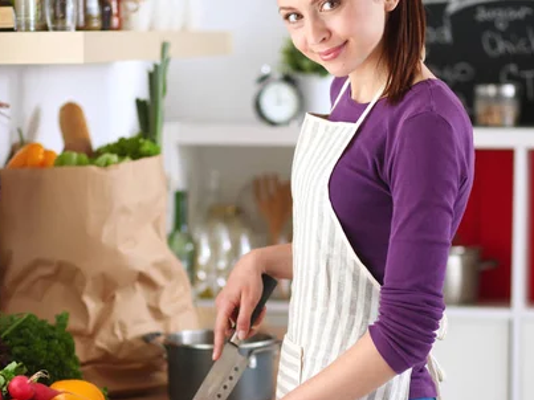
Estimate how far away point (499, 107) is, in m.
4.321
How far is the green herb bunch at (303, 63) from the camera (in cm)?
433.5
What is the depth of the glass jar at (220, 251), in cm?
436.9
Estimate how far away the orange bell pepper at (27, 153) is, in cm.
304.0
